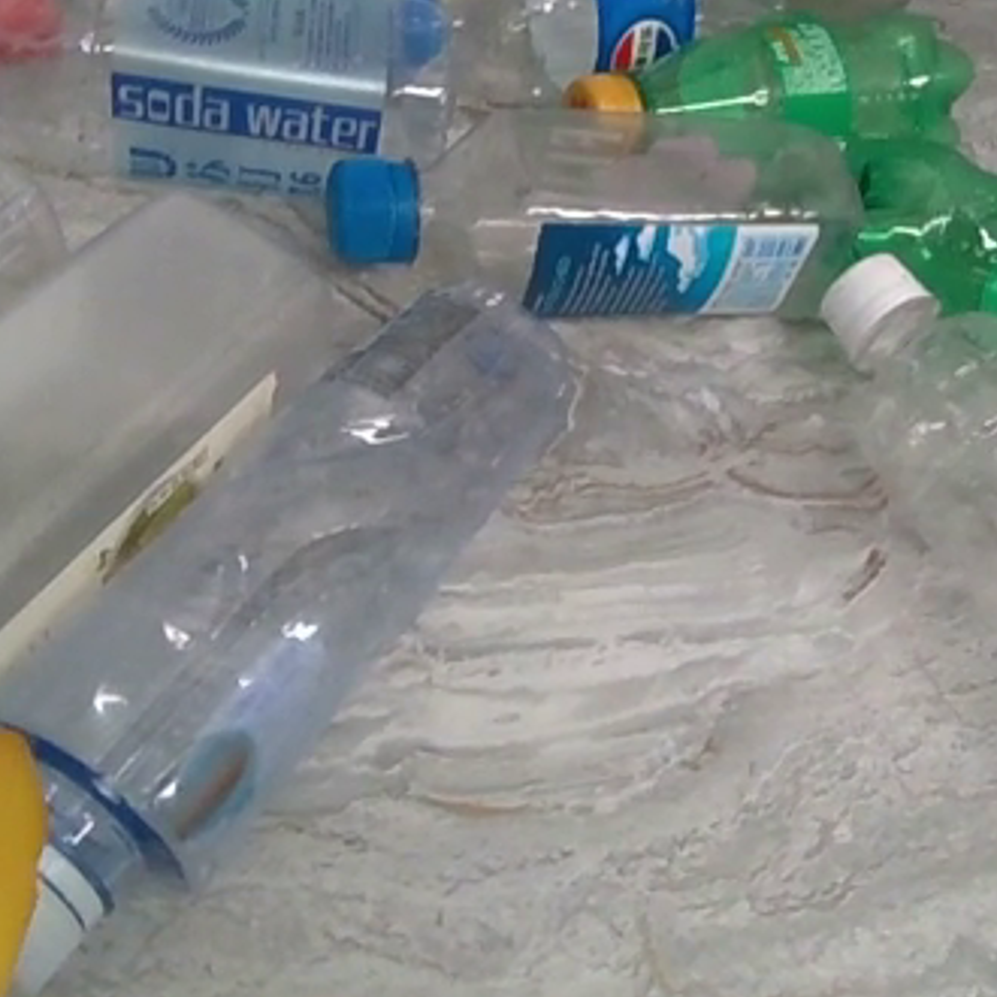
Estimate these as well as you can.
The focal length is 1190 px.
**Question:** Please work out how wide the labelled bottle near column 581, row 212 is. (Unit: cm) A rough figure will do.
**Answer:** About 6 cm

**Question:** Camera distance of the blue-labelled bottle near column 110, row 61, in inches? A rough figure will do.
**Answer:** About 13 in

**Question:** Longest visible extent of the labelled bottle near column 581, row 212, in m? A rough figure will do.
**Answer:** About 0.16 m

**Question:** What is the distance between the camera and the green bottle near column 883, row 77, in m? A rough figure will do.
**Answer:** About 0.43 m

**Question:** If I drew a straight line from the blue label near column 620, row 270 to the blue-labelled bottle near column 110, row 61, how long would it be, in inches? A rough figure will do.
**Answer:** About 6 in

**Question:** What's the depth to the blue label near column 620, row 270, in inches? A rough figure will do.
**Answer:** About 14 in

